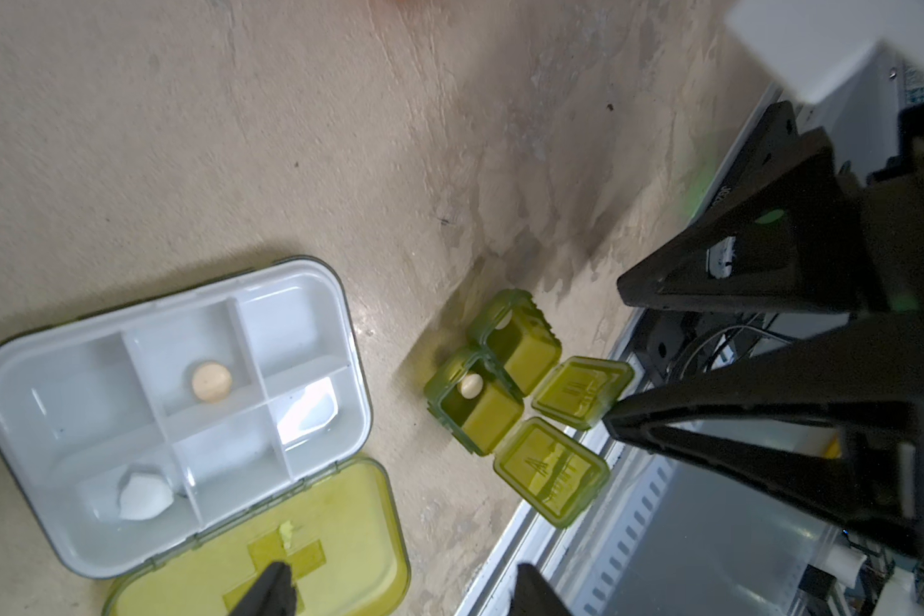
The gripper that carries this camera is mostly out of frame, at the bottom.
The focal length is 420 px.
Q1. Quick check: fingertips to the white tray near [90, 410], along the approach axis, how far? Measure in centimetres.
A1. 3.2

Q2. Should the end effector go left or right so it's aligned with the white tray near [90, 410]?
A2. left

